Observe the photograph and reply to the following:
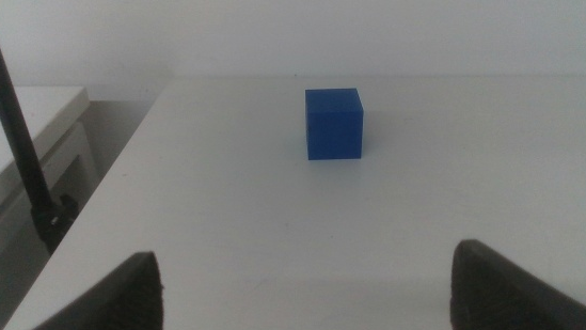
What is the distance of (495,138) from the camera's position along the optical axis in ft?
1.570

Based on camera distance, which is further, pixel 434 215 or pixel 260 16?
pixel 260 16

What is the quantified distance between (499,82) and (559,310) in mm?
569

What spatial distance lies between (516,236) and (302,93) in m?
0.318

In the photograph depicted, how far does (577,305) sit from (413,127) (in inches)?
17.13

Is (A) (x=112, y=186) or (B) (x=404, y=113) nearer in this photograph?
(A) (x=112, y=186)

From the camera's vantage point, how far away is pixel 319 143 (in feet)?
1.466

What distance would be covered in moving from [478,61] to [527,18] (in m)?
0.071

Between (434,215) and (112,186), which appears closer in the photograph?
(434,215)

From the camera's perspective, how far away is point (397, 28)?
0.590 metres

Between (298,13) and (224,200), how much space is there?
28.9cm

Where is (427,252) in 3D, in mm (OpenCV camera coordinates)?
(96, 63, 345)

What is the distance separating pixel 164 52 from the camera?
0.633m

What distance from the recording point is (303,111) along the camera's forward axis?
0.551 metres

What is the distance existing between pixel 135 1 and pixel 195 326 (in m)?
0.448

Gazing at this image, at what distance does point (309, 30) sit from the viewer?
23.65 inches

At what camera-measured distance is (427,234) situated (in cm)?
36.2

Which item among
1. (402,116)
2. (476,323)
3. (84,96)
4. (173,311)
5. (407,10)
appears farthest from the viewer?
(84,96)

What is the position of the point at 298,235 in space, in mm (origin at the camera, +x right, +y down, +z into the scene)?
(4, 54, 368)

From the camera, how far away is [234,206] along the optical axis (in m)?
0.403

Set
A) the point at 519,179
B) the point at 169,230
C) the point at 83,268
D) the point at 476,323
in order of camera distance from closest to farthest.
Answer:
the point at 476,323 → the point at 83,268 → the point at 169,230 → the point at 519,179

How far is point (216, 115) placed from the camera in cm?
55.3

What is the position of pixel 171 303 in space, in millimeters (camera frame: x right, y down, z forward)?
(-79, 90, 316)
